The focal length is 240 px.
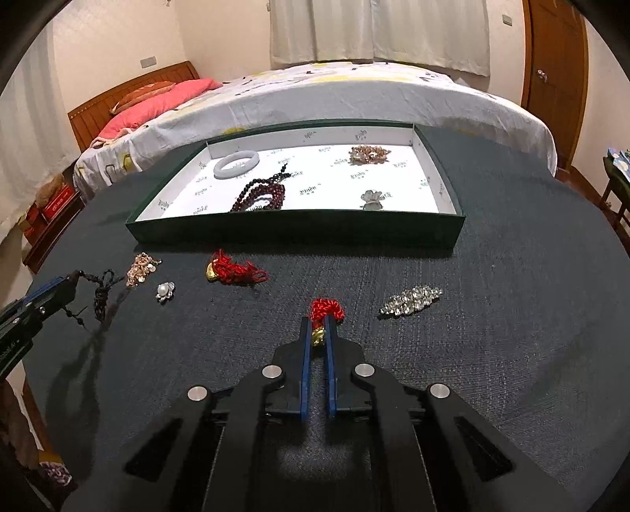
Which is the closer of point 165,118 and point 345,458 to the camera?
point 345,458

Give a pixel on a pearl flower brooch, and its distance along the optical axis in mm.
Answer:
[165,291], 172 mm

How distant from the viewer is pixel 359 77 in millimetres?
464

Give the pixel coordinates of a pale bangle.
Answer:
(237, 164)

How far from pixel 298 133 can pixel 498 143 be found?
423mm

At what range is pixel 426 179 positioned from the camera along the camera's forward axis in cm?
23.7

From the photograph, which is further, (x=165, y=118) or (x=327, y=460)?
(x=165, y=118)

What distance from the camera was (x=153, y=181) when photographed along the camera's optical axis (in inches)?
13.74

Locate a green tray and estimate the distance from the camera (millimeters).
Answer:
[295, 232], 182 millimeters

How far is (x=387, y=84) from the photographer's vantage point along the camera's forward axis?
399 mm

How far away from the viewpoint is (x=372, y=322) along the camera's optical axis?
14.3 cm

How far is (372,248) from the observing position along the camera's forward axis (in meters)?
0.182

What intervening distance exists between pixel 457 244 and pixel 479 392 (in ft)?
0.386

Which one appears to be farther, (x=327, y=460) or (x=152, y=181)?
(x=152, y=181)

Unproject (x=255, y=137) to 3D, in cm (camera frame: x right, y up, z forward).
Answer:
(-9.7, 19.4, 32.4)

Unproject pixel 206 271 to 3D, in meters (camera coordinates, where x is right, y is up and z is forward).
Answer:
(-0.091, -0.006, 0.183)

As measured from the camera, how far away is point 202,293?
174 mm

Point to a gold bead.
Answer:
(318, 337)

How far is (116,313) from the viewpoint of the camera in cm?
16.9

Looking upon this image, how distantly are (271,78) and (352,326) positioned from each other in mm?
1160

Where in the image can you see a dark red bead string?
(256, 194)

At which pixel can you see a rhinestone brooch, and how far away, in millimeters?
[411, 299], 144 millimeters
